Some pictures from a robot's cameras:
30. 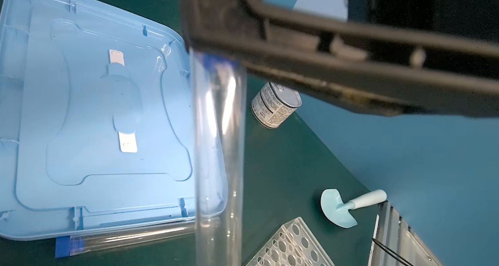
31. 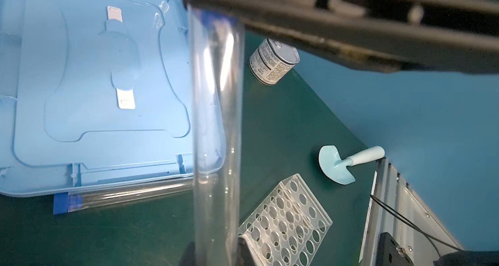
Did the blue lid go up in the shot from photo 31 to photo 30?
no
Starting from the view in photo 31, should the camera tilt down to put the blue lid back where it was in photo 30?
no
